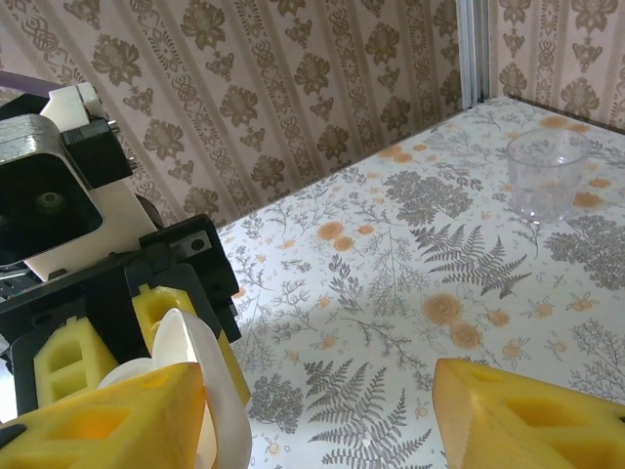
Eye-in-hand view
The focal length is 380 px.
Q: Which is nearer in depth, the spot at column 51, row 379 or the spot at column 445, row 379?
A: The spot at column 445, row 379
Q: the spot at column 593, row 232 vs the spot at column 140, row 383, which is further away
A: The spot at column 593, row 232
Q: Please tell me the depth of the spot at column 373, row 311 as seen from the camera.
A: 0.44 meters
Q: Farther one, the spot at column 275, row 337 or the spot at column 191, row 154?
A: The spot at column 191, row 154
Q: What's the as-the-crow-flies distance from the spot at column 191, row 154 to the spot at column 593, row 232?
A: 0.61 meters
